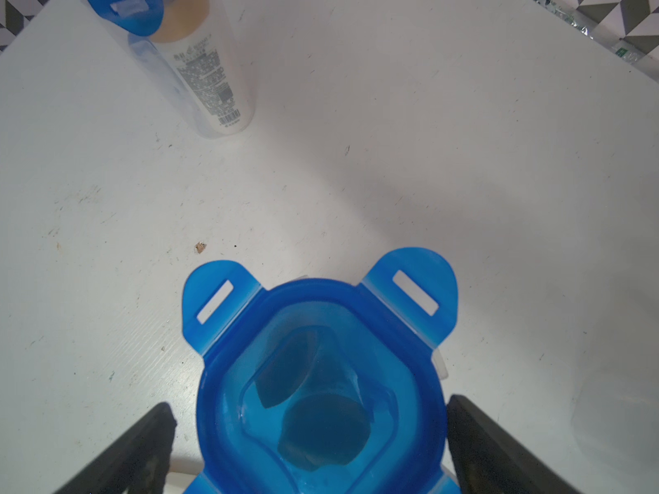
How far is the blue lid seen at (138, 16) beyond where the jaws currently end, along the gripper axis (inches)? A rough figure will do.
5 inches in the pointing direction.
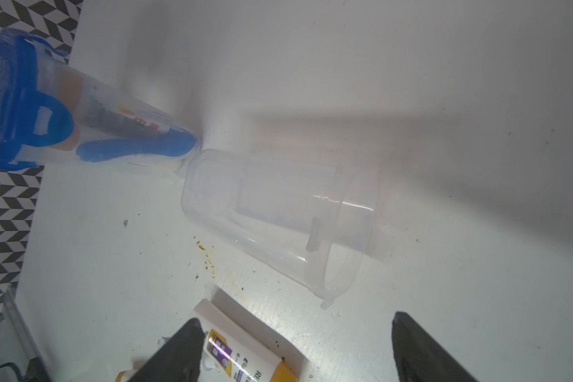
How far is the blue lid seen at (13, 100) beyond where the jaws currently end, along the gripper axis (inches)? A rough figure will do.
3 inches in the pointing direction.
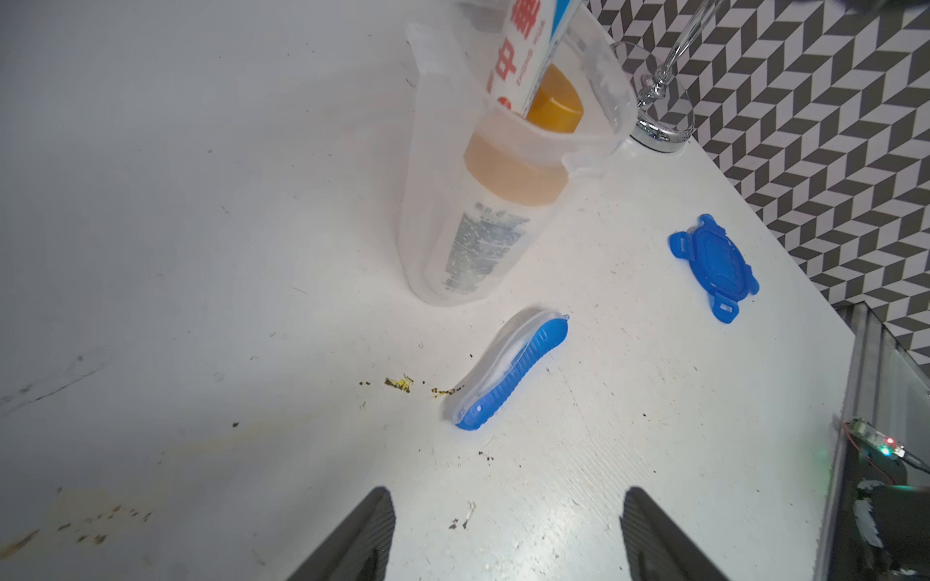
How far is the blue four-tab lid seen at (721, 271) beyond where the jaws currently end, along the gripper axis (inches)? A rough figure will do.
11 inches in the pointing direction.
